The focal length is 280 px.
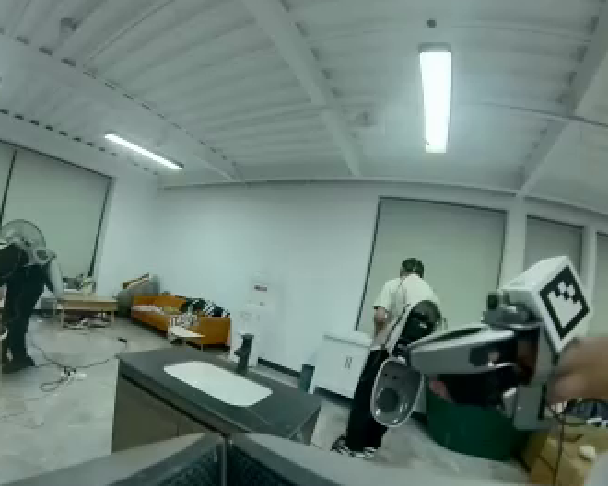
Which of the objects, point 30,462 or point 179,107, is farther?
point 179,107

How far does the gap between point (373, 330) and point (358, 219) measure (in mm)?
1445

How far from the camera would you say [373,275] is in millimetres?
3623

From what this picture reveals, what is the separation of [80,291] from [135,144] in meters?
2.507

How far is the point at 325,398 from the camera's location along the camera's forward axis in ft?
9.608

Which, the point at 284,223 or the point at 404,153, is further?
the point at 284,223

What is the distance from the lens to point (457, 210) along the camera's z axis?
11.423 feet

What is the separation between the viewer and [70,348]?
2.217 meters

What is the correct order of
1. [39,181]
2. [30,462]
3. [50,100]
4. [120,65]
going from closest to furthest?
[30,462] < [120,65] < [50,100] < [39,181]

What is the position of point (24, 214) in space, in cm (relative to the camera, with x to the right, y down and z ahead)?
(-415.3, -66.5, 291.2)

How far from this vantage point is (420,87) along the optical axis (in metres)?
2.227

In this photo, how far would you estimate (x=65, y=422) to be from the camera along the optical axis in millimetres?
1107

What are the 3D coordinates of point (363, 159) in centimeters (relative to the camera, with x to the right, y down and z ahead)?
(78.0, -107.4, 367.0)

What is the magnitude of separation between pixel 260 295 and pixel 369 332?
150.3 cm

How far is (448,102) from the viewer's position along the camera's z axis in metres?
1.789

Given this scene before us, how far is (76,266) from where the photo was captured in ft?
12.275

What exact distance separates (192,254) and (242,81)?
307.6 cm

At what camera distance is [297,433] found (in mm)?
765

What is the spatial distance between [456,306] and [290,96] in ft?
9.557

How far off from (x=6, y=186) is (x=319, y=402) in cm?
491.9

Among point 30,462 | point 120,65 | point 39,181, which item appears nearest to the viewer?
point 30,462

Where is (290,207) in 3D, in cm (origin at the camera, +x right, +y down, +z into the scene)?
(-19.4, -53.3, 416.7)

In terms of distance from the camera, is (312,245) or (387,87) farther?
(312,245)
